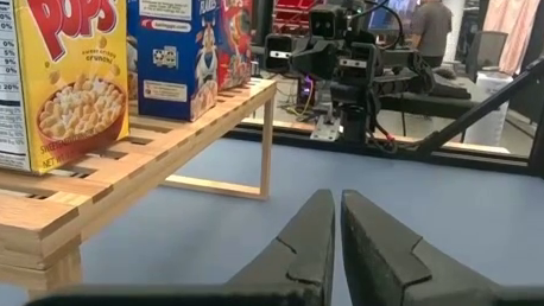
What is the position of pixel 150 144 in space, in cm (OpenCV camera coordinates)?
(-7.3, -0.6, 24.0)

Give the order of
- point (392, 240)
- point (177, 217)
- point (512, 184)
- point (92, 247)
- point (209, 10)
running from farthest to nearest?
point (512, 184), point (177, 217), point (92, 247), point (209, 10), point (392, 240)

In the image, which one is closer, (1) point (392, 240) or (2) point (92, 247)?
(1) point (392, 240)

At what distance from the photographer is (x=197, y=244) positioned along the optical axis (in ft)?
1.42

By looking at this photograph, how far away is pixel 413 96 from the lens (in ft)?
3.54

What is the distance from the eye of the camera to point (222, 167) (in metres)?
0.65

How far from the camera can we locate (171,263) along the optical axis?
0.40 meters

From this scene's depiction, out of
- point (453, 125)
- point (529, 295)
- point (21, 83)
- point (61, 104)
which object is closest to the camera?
point (529, 295)

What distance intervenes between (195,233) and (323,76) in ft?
0.98

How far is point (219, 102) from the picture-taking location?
35.7 cm

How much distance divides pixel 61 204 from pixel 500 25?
5.58 metres

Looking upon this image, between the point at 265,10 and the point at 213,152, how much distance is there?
2.263 ft

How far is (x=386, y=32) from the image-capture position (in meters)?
1.11

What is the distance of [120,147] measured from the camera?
0.23 m

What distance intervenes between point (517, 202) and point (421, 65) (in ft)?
1.28

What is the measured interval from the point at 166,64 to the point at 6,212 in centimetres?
15.1

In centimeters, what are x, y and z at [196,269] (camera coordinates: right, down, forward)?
(-7.4, 11.5, 39.1)

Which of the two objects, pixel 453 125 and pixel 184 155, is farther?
pixel 453 125

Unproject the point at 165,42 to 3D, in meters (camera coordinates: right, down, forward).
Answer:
(-0.073, -0.077, 0.270)

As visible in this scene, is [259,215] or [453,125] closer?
[259,215]

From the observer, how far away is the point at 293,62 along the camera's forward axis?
21.96 inches

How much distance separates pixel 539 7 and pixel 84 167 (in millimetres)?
5414

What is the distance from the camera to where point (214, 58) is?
32.3 centimetres
